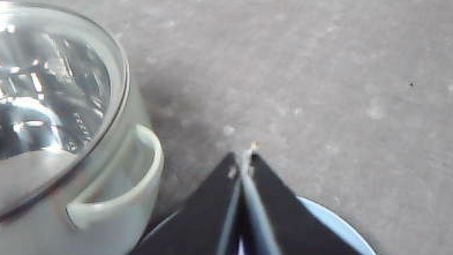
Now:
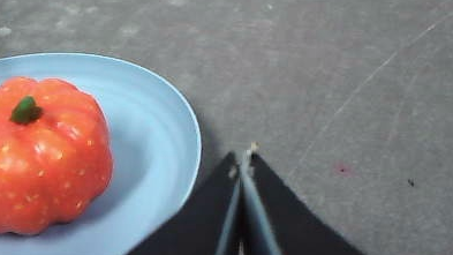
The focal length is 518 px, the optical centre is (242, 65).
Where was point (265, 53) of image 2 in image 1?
out of view
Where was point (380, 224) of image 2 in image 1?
out of view
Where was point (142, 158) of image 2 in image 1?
out of view
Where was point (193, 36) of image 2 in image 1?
[390, 166]
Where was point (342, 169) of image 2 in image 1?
out of view
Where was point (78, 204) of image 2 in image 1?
out of view
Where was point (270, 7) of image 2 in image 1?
out of view
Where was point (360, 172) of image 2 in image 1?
out of view
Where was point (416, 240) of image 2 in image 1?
out of view
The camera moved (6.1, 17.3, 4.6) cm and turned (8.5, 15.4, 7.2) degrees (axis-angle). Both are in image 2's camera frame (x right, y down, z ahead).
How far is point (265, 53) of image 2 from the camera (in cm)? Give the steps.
In image 1: out of view, so can't triangulate
Depth by eye ≈ 39.6 cm
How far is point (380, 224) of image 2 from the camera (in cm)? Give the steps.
In image 1: out of view, so can't triangulate
Depth by eye ≈ 26.4 cm
